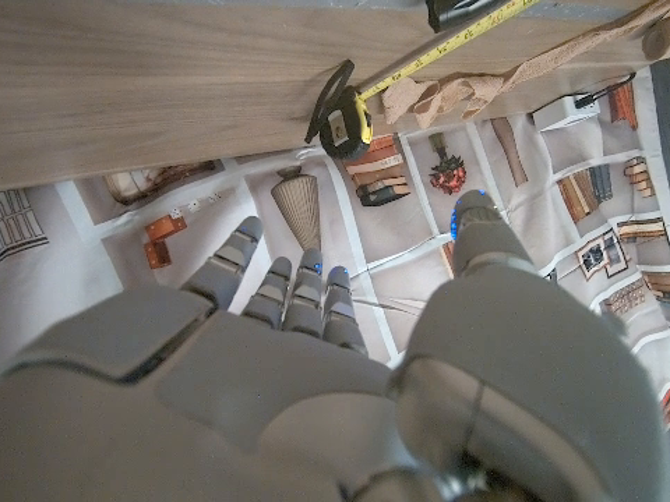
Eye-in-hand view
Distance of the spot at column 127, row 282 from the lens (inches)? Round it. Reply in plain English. That's 15 in.
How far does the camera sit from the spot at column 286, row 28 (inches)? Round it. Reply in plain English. Approximately 10 in.
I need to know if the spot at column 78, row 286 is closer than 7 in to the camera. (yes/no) No
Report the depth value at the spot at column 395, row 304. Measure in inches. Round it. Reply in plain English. I'd estimate 21 in.
